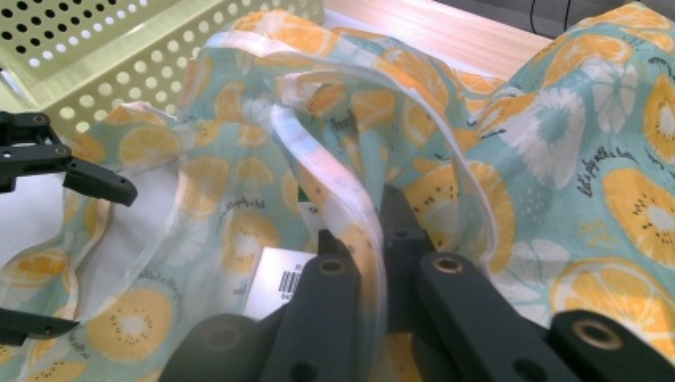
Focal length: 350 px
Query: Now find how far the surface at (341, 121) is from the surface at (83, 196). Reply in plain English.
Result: Measured point to point, the surface at (83, 196) and the surface at (341, 121) are 0.237 m apart.
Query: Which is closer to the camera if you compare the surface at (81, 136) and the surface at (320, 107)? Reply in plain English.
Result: The nearer to the camera, of the surface at (81, 136) and the surface at (320, 107), is the surface at (320, 107).
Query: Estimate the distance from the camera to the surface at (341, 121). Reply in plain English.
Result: The camera is separated from the surface at (341, 121) by 0.122 m.
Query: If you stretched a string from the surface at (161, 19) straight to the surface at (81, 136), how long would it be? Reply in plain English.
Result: Between the surface at (161, 19) and the surface at (81, 136), the distance is 0.252 m.
